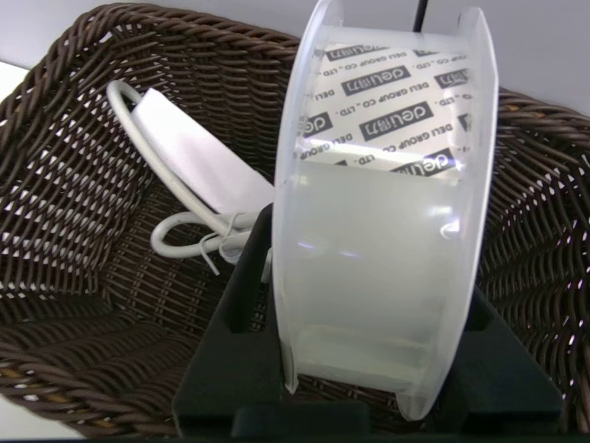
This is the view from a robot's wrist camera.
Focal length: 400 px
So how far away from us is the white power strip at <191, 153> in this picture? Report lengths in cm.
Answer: about 21.7 centimeters
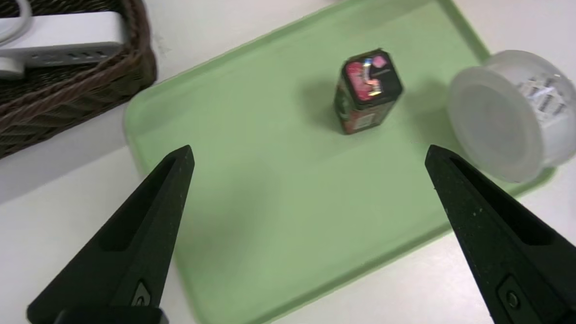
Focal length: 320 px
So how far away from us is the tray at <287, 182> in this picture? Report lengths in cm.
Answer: about 32.1 centimeters
